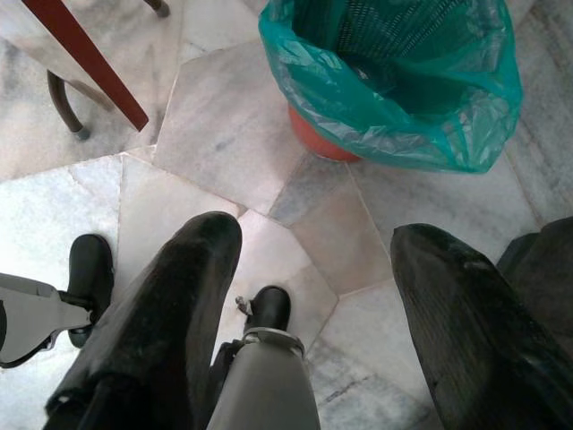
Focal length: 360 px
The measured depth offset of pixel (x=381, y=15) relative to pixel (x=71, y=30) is 28.2 centimetres.
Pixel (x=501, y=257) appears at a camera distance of 65.4 centimetres.
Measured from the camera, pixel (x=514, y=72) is 38.5 centimetres away.
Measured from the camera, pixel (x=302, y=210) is 65.4 centimetres away.
